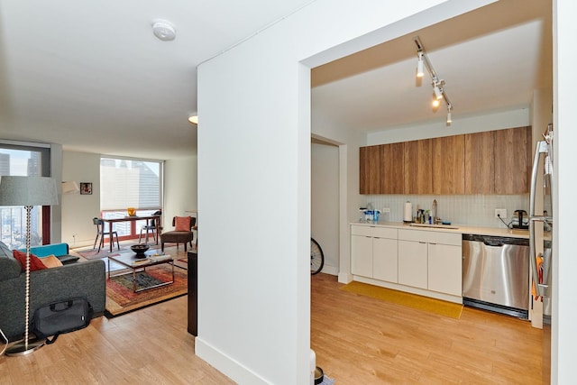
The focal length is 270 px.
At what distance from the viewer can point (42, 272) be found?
264cm

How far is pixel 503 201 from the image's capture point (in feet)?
11.7

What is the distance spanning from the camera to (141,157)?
7820mm

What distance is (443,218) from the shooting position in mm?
4020

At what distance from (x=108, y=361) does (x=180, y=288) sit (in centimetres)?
165

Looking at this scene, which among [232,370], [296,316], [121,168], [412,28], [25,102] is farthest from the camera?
[121,168]

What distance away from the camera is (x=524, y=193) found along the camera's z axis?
3232 mm

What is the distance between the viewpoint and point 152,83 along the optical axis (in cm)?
264

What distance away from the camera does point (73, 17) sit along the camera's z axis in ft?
5.38

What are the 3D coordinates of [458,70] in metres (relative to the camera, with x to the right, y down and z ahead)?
(1.48, -1.06, 2.35)

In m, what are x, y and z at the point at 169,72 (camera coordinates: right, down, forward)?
(-1.06, -1.07, 2.41)

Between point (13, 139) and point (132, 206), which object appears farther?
point (132, 206)

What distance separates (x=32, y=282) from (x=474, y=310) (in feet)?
15.5

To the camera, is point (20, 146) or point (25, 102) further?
point (20, 146)

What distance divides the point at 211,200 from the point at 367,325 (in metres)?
2.05

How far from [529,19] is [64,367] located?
13.4 feet

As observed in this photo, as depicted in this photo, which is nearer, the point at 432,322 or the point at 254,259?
the point at 254,259

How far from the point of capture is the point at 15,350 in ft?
7.53

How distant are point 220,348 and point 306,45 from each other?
2228 millimetres

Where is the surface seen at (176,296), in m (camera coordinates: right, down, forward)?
(-1.49, 1.37, 3.57)

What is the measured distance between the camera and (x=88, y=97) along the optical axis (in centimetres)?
299

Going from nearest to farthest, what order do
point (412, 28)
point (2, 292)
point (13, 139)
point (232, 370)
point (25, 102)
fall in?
1. point (412, 28)
2. point (232, 370)
3. point (2, 292)
4. point (25, 102)
5. point (13, 139)

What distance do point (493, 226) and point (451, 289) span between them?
1072 mm
